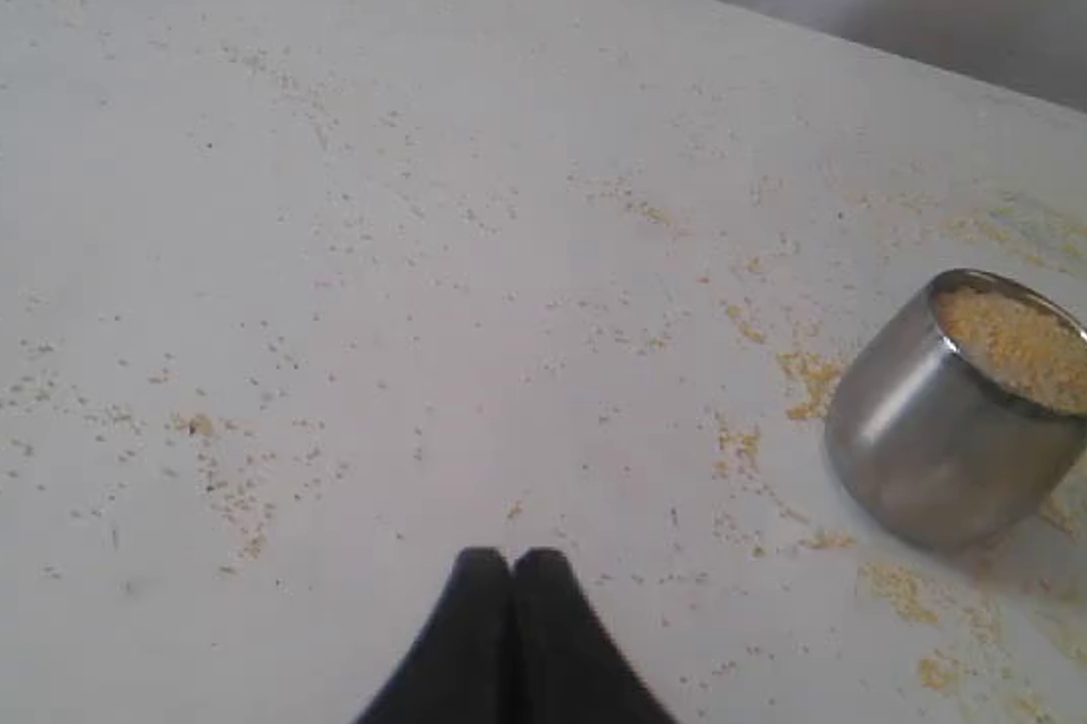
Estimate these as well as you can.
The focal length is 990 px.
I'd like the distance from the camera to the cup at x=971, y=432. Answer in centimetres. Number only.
30.5

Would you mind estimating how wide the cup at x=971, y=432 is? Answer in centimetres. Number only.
9.0

